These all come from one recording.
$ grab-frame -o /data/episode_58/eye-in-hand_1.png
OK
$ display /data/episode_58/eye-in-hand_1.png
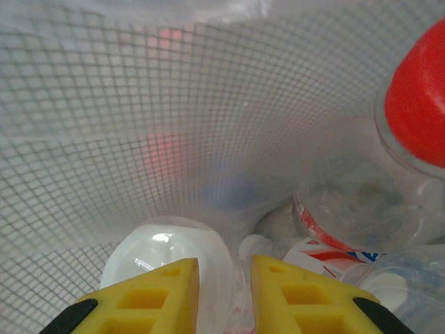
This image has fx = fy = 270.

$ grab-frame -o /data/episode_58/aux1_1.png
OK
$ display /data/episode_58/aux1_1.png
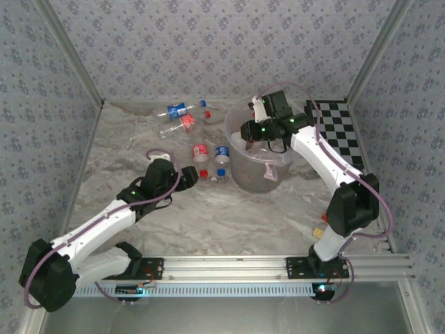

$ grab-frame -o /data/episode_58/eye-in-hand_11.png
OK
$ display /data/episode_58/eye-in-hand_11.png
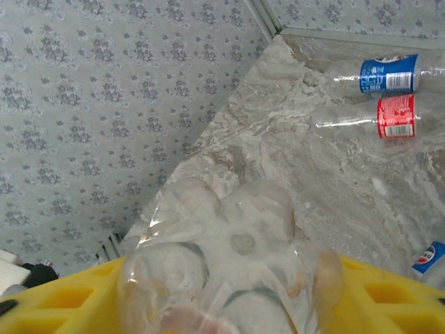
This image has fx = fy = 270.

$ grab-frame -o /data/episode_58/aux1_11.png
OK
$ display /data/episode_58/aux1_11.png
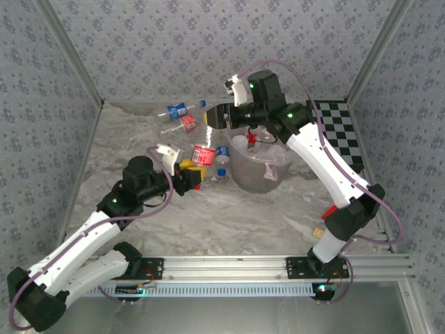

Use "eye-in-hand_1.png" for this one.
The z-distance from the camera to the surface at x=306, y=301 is 72 millimetres.
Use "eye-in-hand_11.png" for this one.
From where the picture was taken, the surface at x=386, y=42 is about 532 millimetres away.
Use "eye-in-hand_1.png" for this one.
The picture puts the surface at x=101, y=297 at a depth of 64 millimetres.
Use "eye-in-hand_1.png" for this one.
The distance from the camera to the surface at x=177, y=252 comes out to 117 millimetres.
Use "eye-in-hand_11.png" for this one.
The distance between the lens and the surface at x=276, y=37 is 716 millimetres.
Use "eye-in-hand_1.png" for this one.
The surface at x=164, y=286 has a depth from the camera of 70 millimetres.
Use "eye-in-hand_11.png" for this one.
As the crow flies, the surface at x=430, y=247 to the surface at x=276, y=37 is 605 millimetres.
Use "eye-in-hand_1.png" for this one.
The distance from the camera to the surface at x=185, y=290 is 68 millimetres.
